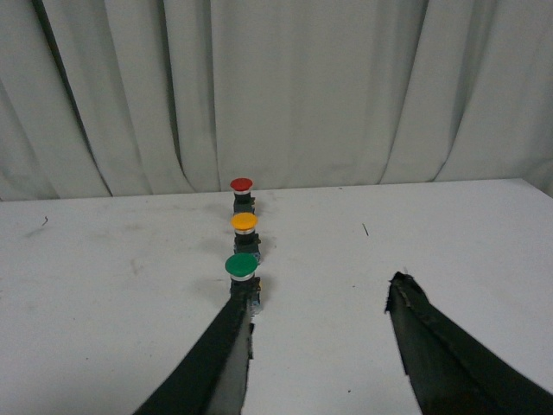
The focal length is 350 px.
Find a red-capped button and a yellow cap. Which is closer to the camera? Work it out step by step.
Red-capped button: at (243, 183), depth ≈ 58.1 cm
Yellow cap: at (244, 220), depth ≈ 47.8 cm
Compare the depths: 47.8 < 58.1
Closer: yellow cap
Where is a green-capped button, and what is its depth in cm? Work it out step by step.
Location: (240, 265)
Endpoints: (231, 276), (252, 255)
Apparent size = √((252 − 231)² + (276 − 255)²) = 30 px
True size ≈ 3.6 cm
Depth = focal length × true size / apparent size = 350 × 3.6 / 30 = 42.0 cm
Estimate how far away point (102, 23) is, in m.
0.528
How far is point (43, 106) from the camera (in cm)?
58.7
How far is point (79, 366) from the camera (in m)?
0.376
